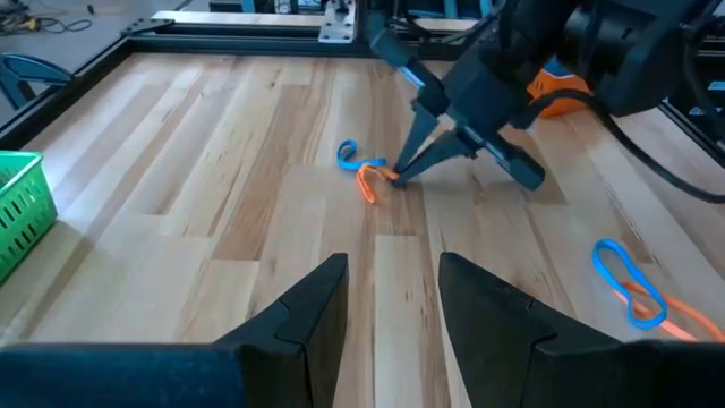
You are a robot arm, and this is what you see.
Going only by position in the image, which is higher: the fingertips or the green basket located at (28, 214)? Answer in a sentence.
The green basket located at (28, 214) is higher in the image.
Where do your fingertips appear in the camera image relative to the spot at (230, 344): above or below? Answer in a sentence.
The fingertips appear above the spot at (230, 344) in the camera image.
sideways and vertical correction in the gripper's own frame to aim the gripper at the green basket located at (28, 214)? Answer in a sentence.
The sideways and vertical offset from the gripper's axis to the green basket located at (28, 214) is 262 millimetres to the left and 43 millimetres down.
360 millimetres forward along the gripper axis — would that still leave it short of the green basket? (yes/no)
No
